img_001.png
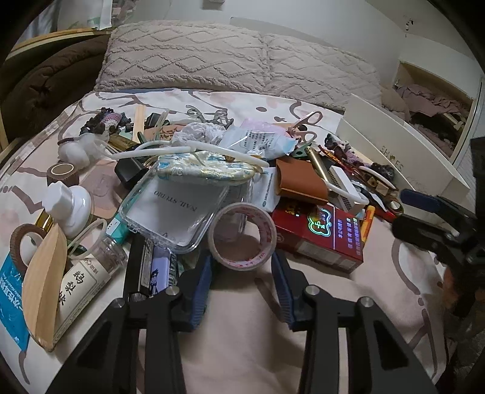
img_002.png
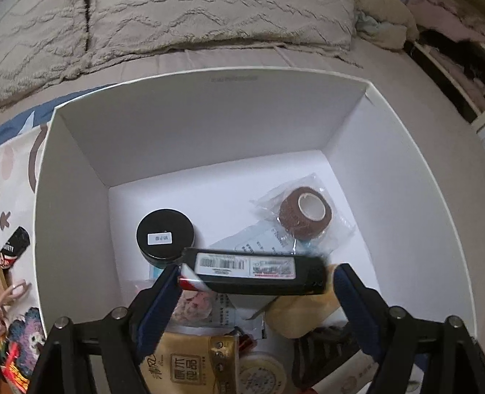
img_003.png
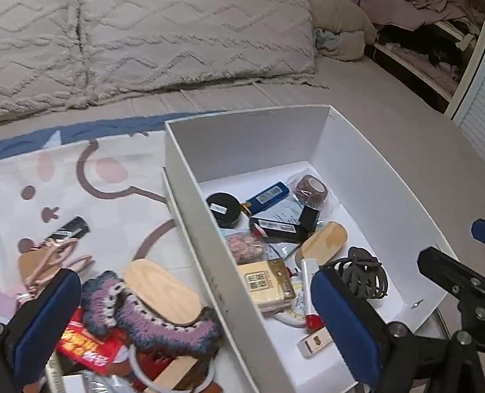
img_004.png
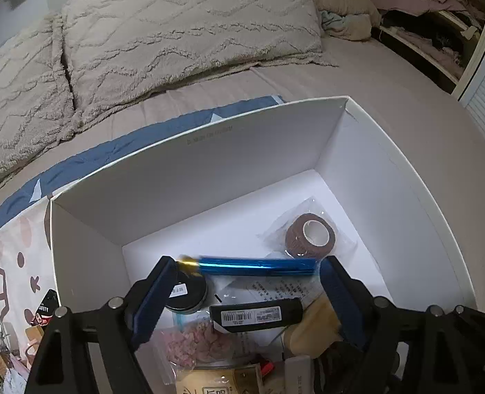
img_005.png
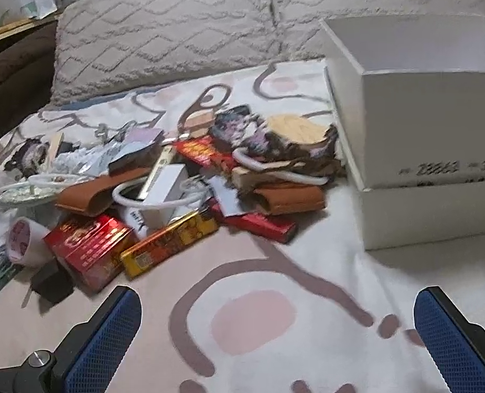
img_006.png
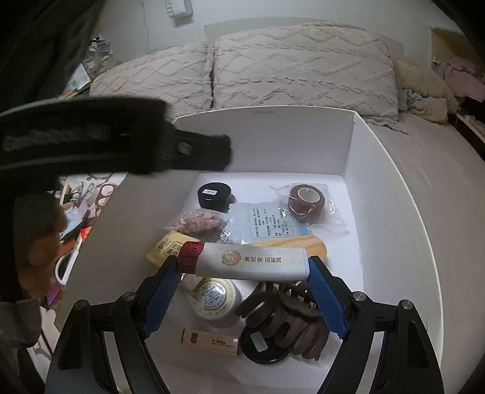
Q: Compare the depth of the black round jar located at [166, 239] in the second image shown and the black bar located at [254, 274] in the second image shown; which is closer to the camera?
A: the black bar
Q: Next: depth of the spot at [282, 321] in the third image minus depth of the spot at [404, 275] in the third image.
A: about -4.5 centimetres
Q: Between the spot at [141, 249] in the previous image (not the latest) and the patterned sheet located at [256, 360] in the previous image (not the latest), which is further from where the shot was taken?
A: the spot at [141, 249] in the previous image (not the latest)
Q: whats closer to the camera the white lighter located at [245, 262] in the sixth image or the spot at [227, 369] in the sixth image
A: the white lighter located at [245, 262] in the sixth image
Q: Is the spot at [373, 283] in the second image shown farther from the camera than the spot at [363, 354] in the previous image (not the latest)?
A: yes
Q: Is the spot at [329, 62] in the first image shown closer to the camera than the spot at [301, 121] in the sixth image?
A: no
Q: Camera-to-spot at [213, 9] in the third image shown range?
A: about 56.8 centimetres
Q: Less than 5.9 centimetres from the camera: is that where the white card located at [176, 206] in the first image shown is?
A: no
